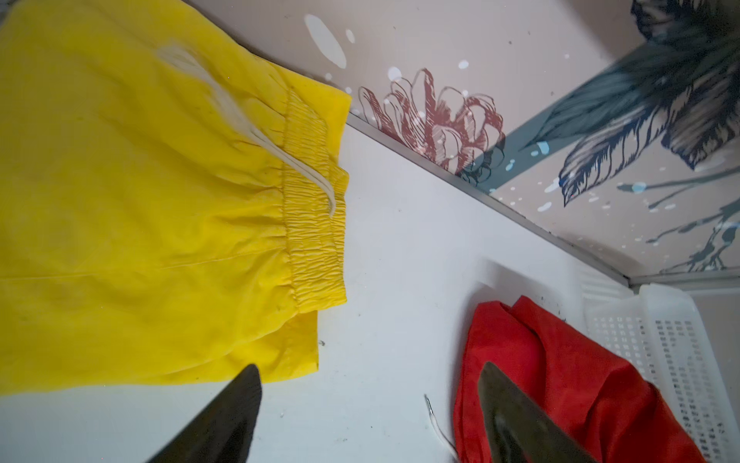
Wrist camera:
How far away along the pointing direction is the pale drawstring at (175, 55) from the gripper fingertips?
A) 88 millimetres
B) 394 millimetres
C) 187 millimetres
C
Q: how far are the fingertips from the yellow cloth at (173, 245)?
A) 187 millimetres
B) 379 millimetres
A
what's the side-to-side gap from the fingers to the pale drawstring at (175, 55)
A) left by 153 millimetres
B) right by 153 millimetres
A
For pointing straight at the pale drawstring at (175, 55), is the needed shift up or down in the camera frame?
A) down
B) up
B
